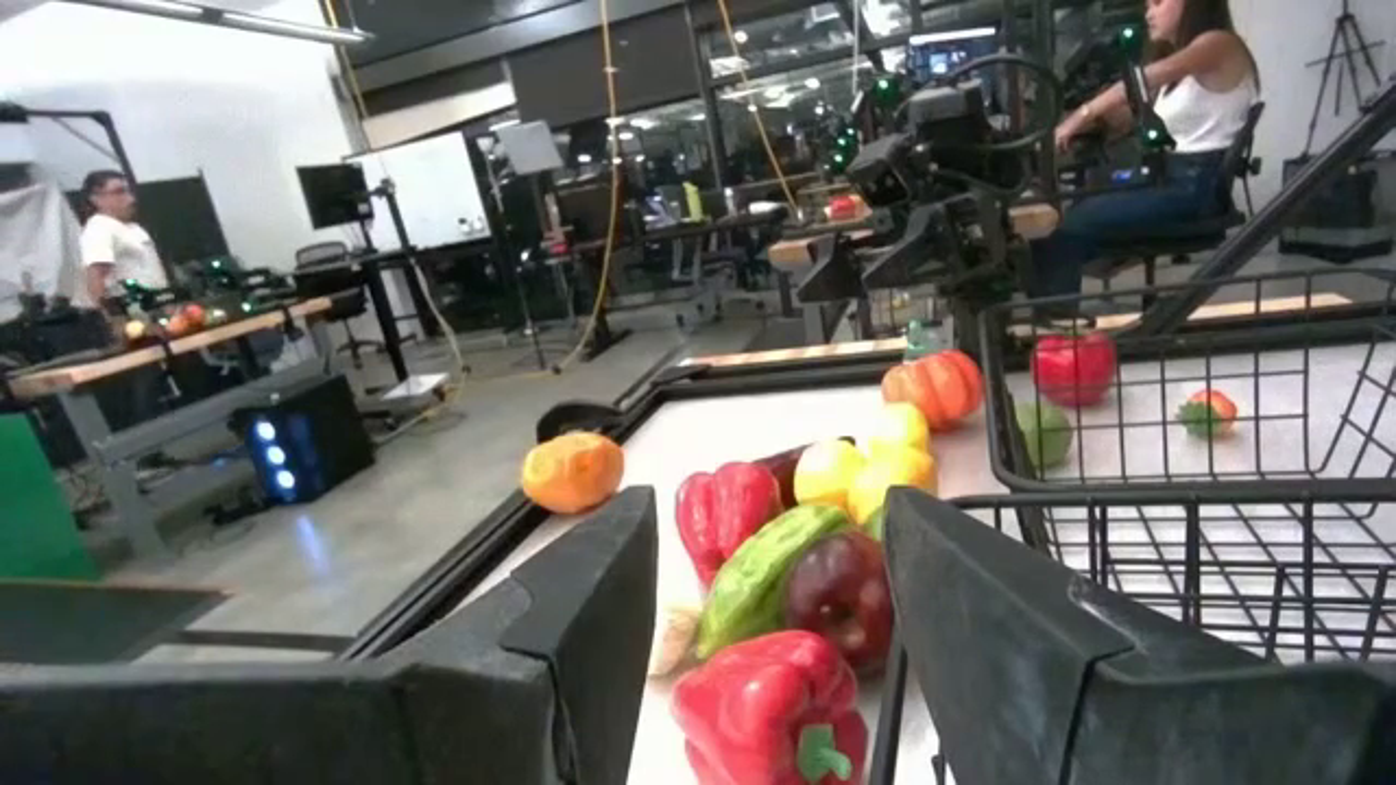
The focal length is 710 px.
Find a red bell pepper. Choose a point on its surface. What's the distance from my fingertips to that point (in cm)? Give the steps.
Where the fingertips would meet: pixel (770, 523), depth ~ 11.0 cm
Red bell pepper: pixel (768, 718), depth ~ 25.8 cm
Forward = object depth - fingertip depth = 25.8 - 11.0 = 14.8 cm
Right of the fingertips ~ 1.3 cm
Down from the fingertips ~ 9.8 cm
Total distance = sqrt(forward**2 + right**2 + down**2) = sqrt(14.8**2 + 1.3**2 + 9.8**2) = 17.8 cm
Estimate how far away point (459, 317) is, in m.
5.346
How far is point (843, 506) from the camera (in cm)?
48.0
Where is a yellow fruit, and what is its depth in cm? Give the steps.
Pixel: (832, 461)
Opposite edges: (798, 468), (854, 476)
Apparent size = sqrt((854 - 798)**2 + (476 - 468)**2) = 57 px
Real size ~ 4.1 cm
Depth = focal length * real size / apparent size = 710 * 4.1 / 57 = 51.1 cm
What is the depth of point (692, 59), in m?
4.800
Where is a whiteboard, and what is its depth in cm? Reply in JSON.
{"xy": [428, 171], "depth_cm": 485.9}
